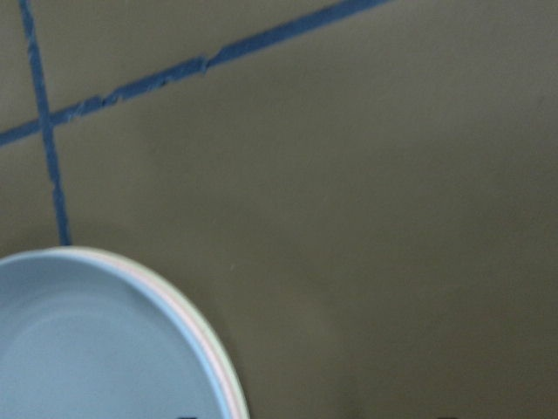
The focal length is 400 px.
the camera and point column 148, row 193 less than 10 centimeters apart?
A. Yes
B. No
B
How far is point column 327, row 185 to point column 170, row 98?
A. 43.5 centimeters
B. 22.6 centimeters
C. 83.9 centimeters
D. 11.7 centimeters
D
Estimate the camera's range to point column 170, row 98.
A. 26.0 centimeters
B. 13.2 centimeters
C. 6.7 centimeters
A
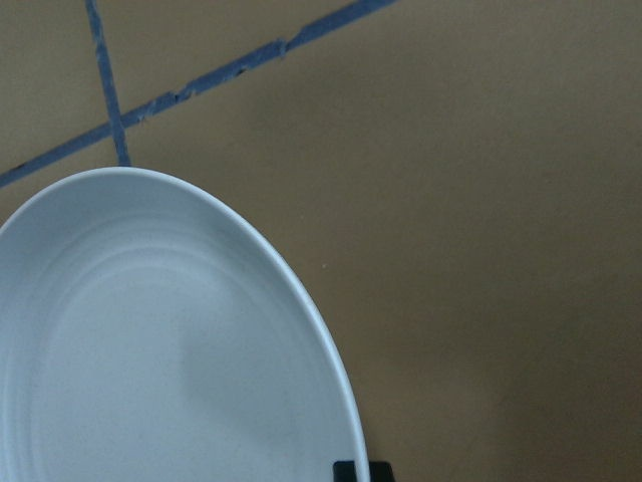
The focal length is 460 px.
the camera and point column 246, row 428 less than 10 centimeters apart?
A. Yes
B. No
B
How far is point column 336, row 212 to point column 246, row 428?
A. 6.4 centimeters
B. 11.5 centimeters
B
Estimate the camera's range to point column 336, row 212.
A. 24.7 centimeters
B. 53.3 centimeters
A
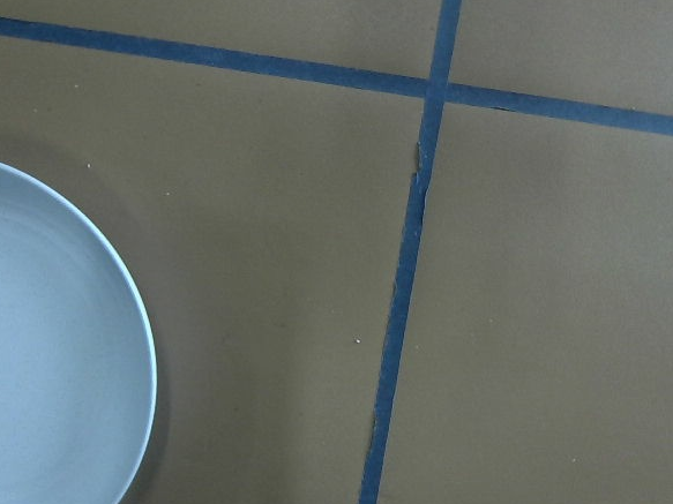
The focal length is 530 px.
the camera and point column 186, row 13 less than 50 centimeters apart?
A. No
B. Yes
B
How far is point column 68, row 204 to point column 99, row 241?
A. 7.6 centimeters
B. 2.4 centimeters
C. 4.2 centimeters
B
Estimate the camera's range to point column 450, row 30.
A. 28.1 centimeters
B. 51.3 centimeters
A
